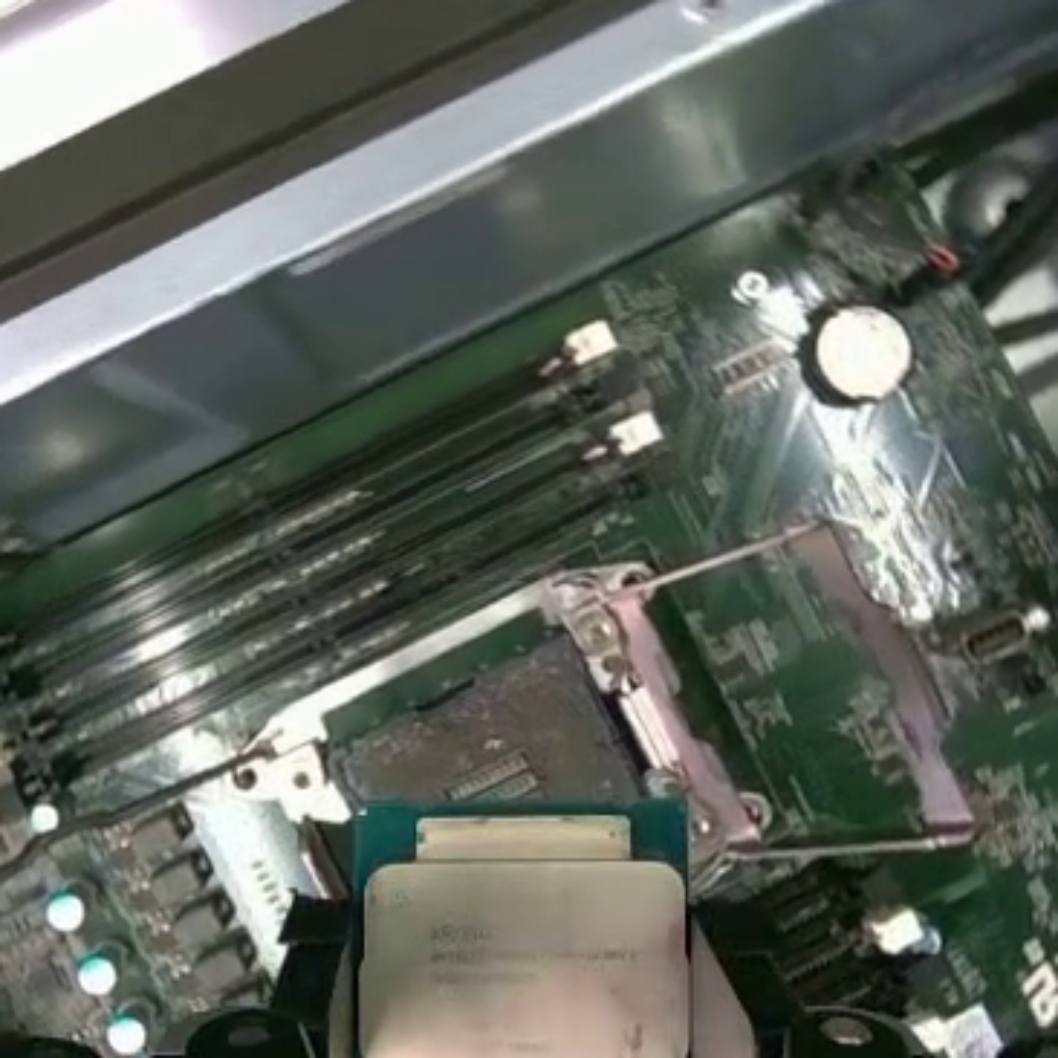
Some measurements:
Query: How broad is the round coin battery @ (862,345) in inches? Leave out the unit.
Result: 1.0
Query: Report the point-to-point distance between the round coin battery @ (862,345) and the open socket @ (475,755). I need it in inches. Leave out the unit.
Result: 4.8
